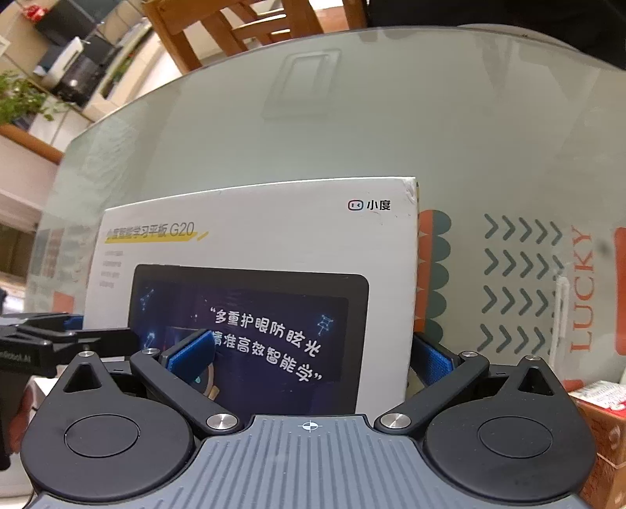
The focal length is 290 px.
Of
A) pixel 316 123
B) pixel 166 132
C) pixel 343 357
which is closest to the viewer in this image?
pixel 343 357

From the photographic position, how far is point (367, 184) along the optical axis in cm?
11.7

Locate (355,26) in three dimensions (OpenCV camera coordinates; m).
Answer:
(0.068, -0.358, 0.320)

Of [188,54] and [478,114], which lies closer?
[478,114]

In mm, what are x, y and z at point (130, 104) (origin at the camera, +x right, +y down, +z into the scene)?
(-324, -297, 397)

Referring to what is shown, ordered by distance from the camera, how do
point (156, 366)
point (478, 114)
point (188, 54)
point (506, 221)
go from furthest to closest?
point (188, 54) → point (478, 114) → point (506, 221) → point (156, 366)

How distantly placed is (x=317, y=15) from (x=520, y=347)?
0.566 metres

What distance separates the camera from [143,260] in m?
0.162

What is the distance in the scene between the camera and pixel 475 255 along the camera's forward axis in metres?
0.176

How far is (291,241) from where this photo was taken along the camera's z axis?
0.125 meters

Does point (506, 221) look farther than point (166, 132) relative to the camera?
No

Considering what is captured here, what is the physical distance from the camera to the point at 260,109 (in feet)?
0.889

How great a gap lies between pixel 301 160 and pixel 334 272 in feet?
0.510

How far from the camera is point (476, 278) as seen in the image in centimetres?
17.3

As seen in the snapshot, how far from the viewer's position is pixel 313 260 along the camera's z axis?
0.391ft

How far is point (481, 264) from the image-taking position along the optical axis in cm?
17.3

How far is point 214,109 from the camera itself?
298 mm

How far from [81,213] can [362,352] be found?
0.487m

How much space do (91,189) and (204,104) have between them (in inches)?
9.79

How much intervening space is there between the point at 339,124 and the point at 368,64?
87 millimetres

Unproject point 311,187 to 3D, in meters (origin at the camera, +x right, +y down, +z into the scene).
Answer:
(0.001, -0.035, 0.125)

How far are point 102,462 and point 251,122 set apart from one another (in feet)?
0.984
